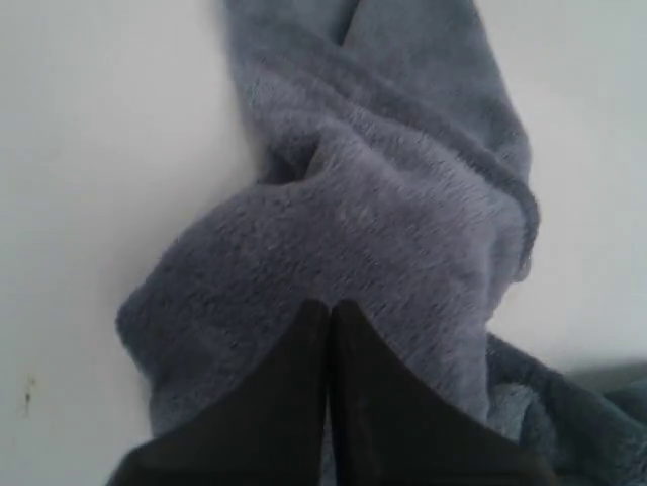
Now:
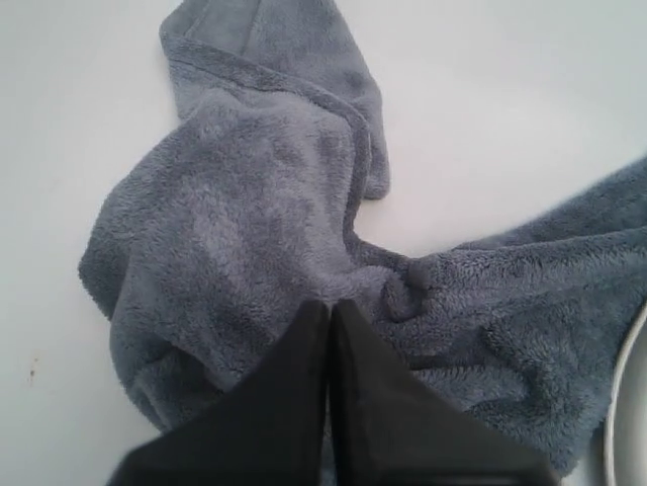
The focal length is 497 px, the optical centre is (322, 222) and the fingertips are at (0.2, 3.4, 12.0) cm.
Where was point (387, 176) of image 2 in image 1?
[532, 259]
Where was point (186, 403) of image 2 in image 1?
out of view
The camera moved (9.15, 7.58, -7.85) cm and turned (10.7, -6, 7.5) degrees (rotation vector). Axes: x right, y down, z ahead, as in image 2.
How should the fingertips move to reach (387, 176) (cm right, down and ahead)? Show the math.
Match in image 1: (532, 259)
Lens distortion: small
Without the rotation = (532, 259) rotated by (-10.7, 6, -7.5) degrees = (613, 325)
Parallax in x = 613 - 387 = 226 px
Pixels from centre = 613 - 322 = 291 px
Depth = (focal length · move right - pixels from centre · move ahead) / parallax = (497 · 9.15 - 291 · (-7.85)) / 226 = (4547.55 - (-2284.35)) / 226 = 6831.9 / 226 = 30.2 cm
Right of the camera = (x - centre x) · depth / focal length = (387 - 322) · 30.2 / 497 = 3.9 cm
Down from the camera = (y - centre y) · depth / focal length = (176 - 222) · 30.2 / 497 = -2.8 cm
Offset = (right, down, depth) - fingertips = (3.9, -2.8, 30.2) - (0.2, 3.4, 12.0) = (3.7, -6.2, 18.2) cm
Between the fingers? no
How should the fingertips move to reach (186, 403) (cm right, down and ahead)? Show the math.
Match in image 1: out of view, so can't triangulate
Depth by eye ≈ 26.3 cm
Right of the camera = (x - centre x) · depth / focal length = (186 - 322) · 26.3 / 497 = -7.2 cm
Down from the camera = (y - centre y) · depth / focal length = (403 - 222) · 26.3 / 497 = 9.6 cm
Offset = (right, down, depth) - fingertips = (-7.2, 9.6, 26.3) - (0.2, 3.4, 12.0) = (-7.4, 6.2, 14.3) cm
Between the fingers? no
